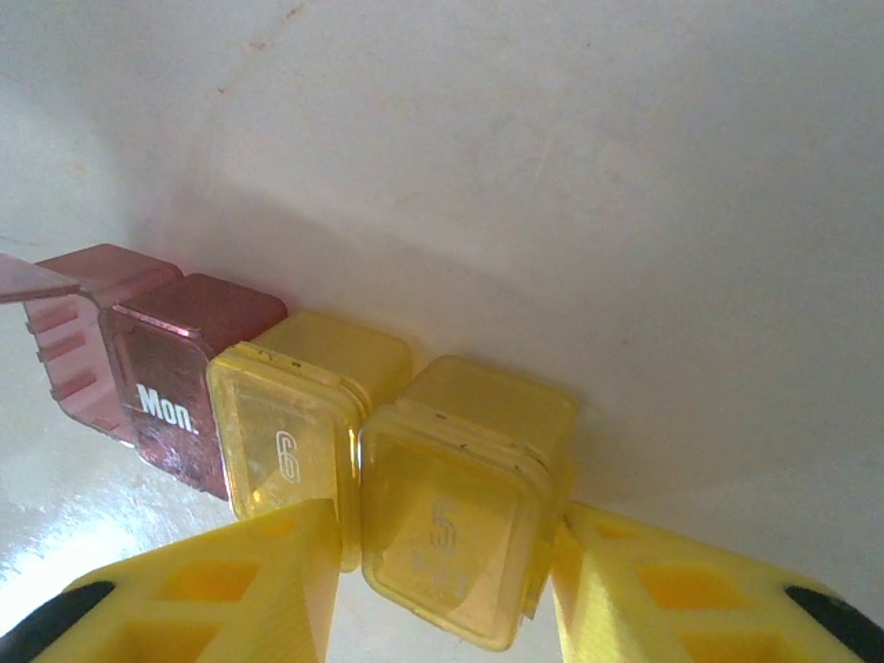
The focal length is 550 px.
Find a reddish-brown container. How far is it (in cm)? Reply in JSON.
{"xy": [167, 332], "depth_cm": 9.4}
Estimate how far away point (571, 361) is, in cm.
8.8
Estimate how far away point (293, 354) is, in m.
0.089
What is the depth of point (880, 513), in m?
0.075
